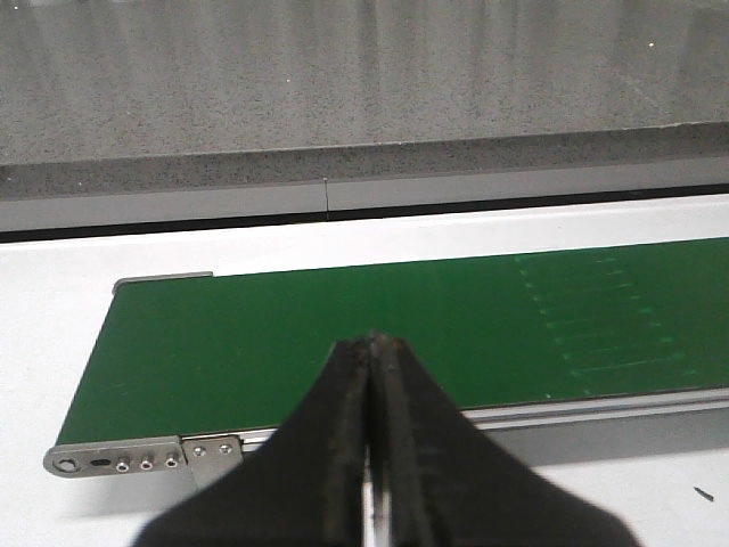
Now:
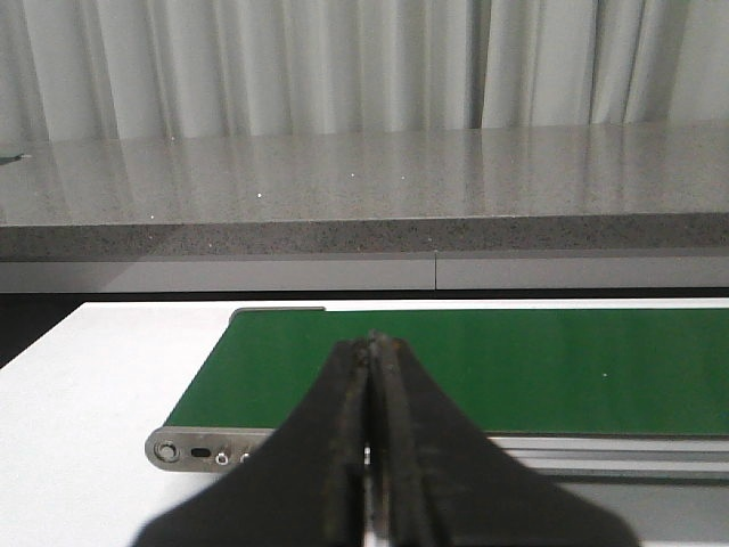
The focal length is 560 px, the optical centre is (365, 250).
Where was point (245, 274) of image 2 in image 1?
[126, 208]
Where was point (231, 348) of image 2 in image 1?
[118, 334]
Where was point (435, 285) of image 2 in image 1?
[327, 208]
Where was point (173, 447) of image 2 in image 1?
[72, 461]
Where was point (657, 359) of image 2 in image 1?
[514, 318]
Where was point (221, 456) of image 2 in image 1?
[121, 465]
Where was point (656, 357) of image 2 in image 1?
[514, 316]
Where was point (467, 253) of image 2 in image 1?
[356, 179]
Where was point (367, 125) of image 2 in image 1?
out of view
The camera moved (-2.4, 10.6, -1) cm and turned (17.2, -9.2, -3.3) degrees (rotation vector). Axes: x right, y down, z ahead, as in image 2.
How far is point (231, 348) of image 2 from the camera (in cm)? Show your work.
In image 1: (118, 334)
Lens distortion: small
Corrected for the turn = (118, 334) rotated by (-17.2, 9.2, 3.3) degrees = (193, 496)
Parallax in y = 496 − 348 = 148 px
Pixels from centre = 496 − 250 = 246 px
Depth = (focal length × move down − pixels from centre × move ahead) / parallax = (560 × 10.6 − 246 × (-1)) / 148 = (5936 − (-246)) / 148 = 6182 / 148 = 41.8 cm
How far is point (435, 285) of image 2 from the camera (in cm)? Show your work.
In image 1: (327, 208)
Lens distortion: small
Corrected for the turn = (327, 208) rotated by (-17.2, 9.2, 3.3) degrees = (416, 379)
Parallax in y = 379 − 285 = 94 px
Pixels from centre = 379 − 250 = 129 px
Depth = (focal length × move down − pixels from centre × move ahead) / parallax = (560 × 10.6 − 129 × (-1)) / 94 = (5936 − (-129)) / 94 = 6065 / 94 = 64.5 cm
